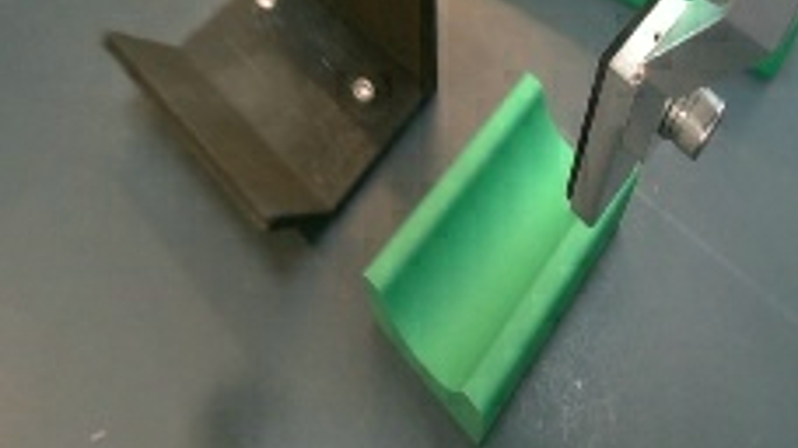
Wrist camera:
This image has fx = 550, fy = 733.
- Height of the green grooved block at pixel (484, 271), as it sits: 35 mm
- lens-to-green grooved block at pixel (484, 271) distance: 223 mm
